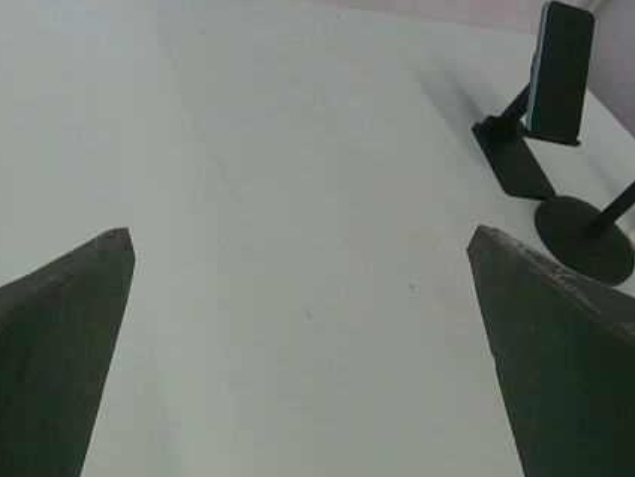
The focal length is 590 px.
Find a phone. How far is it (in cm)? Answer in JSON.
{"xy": [565, 38], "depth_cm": 63.1}
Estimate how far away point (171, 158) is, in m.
0.502
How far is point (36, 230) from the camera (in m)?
0.408
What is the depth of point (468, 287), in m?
0.521
